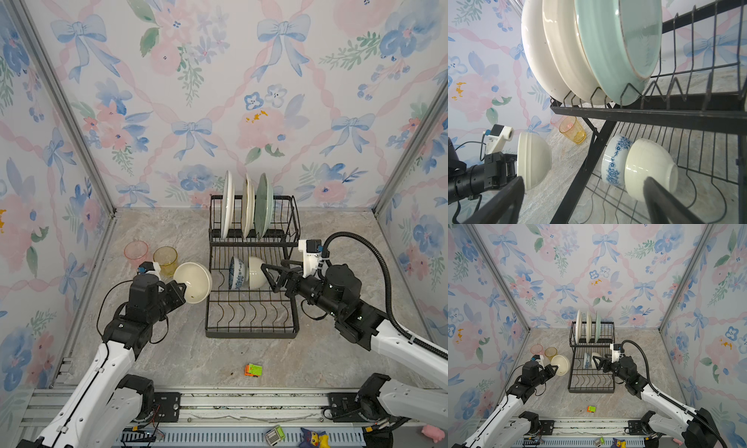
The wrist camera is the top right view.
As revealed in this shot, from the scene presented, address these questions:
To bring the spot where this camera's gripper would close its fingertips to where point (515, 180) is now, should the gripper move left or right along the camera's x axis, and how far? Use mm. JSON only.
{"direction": "left", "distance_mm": 45}

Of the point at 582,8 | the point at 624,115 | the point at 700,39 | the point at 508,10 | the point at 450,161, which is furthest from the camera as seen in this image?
the point at 508,10

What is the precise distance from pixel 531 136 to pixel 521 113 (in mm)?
482

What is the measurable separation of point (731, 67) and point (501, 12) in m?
0.93

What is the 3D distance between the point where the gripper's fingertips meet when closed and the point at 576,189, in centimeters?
26.6

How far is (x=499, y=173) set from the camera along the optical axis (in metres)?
0.25

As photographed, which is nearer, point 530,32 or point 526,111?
point 530,32

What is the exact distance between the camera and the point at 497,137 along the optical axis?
0.959 ft

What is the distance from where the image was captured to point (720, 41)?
0.40 m

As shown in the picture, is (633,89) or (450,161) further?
(450,161)

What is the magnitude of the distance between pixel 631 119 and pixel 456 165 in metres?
0.35

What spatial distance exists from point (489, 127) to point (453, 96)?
17.2cm

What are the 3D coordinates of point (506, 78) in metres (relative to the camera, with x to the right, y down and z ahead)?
(-0.451, -0.157, 0.577)

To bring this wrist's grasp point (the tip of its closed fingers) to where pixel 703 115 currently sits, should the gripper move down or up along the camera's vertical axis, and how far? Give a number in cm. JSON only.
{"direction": "up", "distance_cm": 4.8}

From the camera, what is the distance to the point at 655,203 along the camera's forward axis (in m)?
0.09

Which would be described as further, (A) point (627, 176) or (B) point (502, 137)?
(B) point (502, 137)

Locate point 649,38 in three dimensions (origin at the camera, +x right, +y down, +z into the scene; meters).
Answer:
(0.072, -0.097, 0.187)

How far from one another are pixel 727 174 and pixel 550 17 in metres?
0.38

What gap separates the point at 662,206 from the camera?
0.250ft

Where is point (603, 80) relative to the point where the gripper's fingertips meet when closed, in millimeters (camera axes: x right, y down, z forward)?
(18, -83, 44)

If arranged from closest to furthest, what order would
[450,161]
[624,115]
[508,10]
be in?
[624,115], [450,161], [508,10]

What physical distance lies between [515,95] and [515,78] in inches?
3.27

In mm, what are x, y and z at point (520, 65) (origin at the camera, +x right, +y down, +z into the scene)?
(-412, -233, 626)

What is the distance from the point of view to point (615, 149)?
269 mm

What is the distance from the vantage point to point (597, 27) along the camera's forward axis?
115 mm

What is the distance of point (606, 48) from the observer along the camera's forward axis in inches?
4.88

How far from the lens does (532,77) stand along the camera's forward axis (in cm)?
67.5
